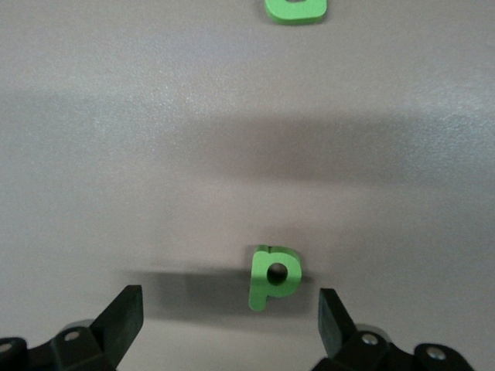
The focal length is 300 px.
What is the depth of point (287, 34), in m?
0.128
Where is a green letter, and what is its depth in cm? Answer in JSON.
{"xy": [265, 286], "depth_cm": 14.4}
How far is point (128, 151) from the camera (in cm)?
14.1
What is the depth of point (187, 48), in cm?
13.1
